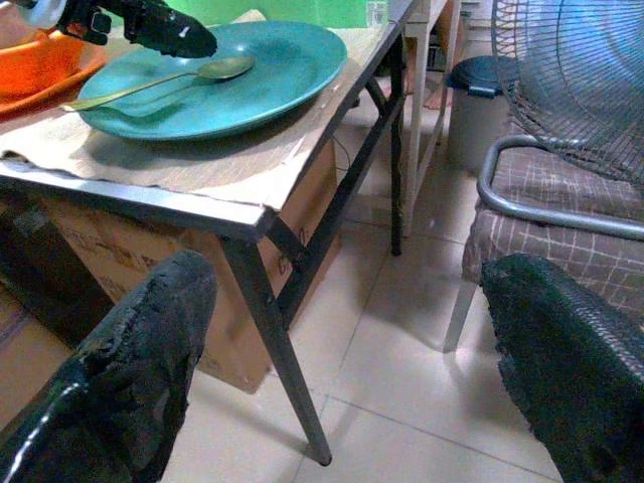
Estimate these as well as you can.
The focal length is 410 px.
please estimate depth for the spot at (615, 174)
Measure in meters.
I'd say 0.602 meters.
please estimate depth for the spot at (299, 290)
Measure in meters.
I'd say 0.537 meters.
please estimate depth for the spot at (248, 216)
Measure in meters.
I'd say 0.272 meters.
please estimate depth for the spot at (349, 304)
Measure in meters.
I'd say 1.028 meters.
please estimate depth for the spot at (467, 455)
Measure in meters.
I'd say 0.790 meters.
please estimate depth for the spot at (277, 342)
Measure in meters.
I'd say 0.512 meters.
